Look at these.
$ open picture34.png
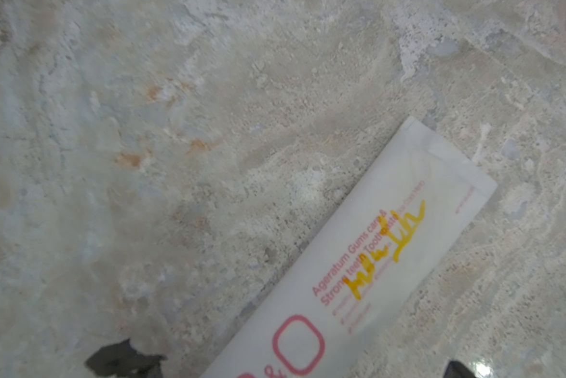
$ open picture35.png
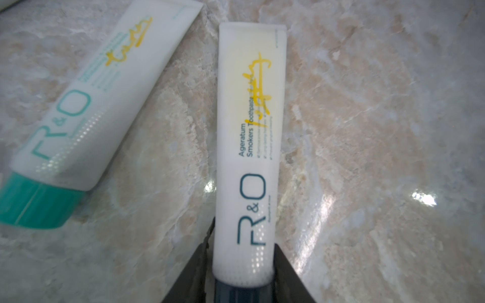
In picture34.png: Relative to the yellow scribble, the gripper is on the left.
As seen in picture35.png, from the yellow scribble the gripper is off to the right.
